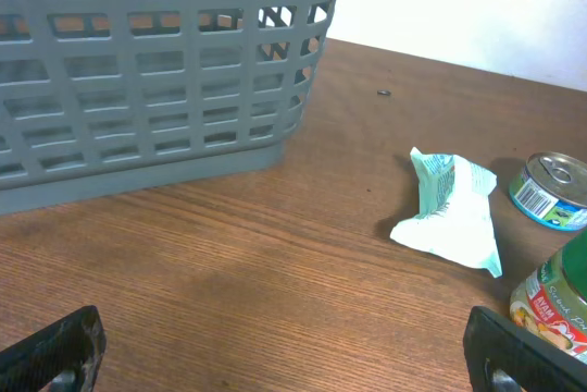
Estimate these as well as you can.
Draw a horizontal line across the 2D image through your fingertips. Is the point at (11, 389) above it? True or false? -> False.
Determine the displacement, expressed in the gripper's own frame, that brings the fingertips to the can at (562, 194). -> Right 0.243 metres, then down 0.057 metres, then forward 0.212 metres.
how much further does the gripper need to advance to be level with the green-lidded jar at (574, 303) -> About 0.088 metres.
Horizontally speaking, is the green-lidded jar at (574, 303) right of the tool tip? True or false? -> True.
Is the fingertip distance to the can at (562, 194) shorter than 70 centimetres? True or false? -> True.
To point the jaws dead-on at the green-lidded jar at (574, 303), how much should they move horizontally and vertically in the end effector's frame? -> Right 0.166 metres, then down 0.070 metres.
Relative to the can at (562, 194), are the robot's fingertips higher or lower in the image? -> Lower.
